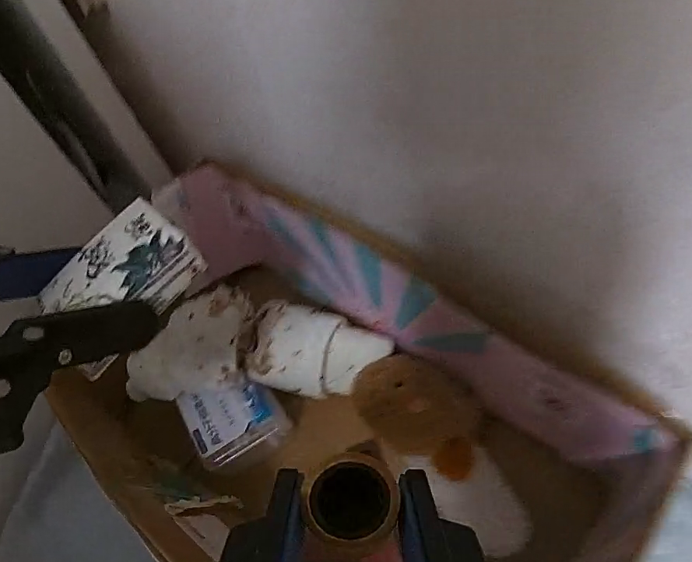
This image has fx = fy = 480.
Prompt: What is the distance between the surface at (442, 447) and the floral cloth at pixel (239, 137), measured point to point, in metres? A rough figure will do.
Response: I can't tell, because I don't see any floral cloth.

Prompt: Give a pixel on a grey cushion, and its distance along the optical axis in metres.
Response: I don't see the grey cushion anywhere in the frame.

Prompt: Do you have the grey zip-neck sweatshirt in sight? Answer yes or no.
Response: no

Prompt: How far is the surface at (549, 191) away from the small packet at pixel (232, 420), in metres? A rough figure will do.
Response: about 0.20 m

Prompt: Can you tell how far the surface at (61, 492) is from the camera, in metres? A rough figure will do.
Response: about 0.29 m

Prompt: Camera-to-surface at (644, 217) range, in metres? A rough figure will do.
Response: about 0.14 m

